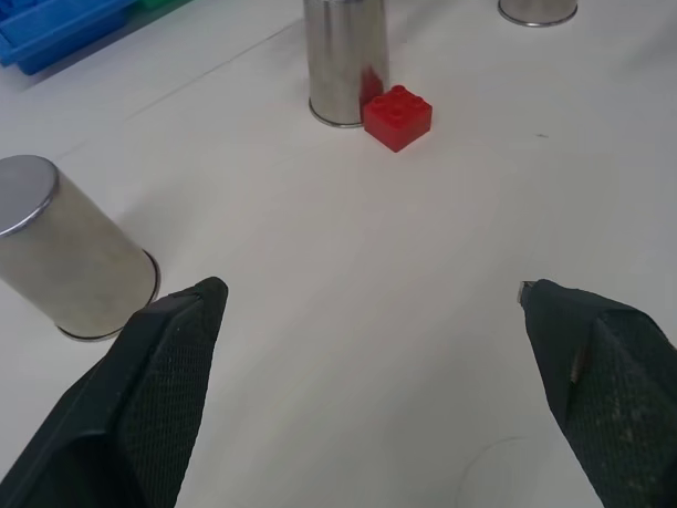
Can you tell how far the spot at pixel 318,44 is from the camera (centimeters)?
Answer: 28.9 centimeters.
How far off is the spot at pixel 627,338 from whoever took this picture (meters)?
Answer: 0.067 meters.
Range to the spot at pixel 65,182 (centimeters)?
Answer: 19.7 centimeters.
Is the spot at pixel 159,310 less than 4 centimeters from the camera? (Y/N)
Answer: N.
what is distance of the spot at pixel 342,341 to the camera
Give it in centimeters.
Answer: 22.1 centimeters.
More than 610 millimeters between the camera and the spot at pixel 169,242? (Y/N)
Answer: N.
